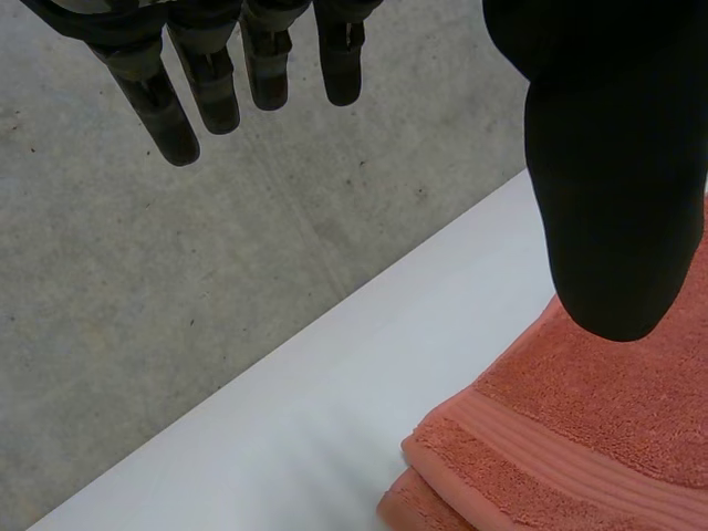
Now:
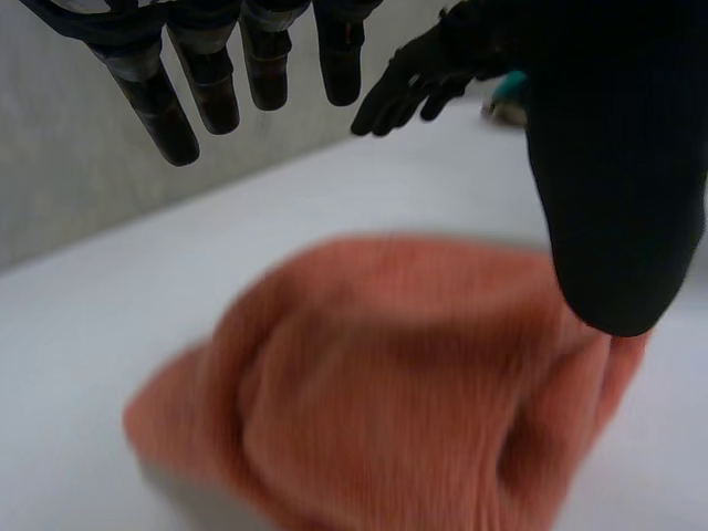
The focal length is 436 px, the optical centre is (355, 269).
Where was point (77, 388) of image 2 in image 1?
[376, 449]
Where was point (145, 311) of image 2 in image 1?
[398, 373]
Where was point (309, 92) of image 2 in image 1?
[453, 155]
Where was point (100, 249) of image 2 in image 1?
[318, 333]
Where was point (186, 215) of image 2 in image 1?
[380, 288]
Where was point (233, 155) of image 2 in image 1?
[402, 227]
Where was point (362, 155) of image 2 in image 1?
[520, 197]
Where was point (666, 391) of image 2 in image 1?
out of view
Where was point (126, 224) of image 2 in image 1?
[328, 308]
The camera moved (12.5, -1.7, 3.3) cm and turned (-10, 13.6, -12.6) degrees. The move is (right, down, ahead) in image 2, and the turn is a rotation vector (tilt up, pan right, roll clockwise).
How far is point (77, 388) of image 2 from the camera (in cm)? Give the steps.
Match in image 1: (376, 449)
Lens distortion: small
Corrected for the turn = (376, 449) rotated by (10, -13.6, 12.6) degrees = (243, 358)
Shift in x = 243 - 77 = 166 px
Pixels from centre = 243 - 355 = -112 px
Depth = (focal length * move right - pixels from centre * move ahead) / shift = (436 * 12.5 - (-112) * 3.3) / 166 = (5450 - (-369.6)) / 166 = 5819.6 / 166 = 35.1 cm
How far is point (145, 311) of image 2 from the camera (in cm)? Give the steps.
Match in image 1: (398, 373)
Lens distortion: small
Corrected for the turn = (398, 373) rotated by (10, -13.6, 12.6) degrees = (280, 291)
Shift in x = 280 - 145 = 135 px
Pixels from centre = 280 - 355 = -75 px
Depth = (focal length * move right - pixels from centre * move ahead) / shift = (436 * 12.5 - (-75) * 3.3) / 135 = (5450 - (-247.5)) / 135 = 5697.5 / 135 = 42.2 cm
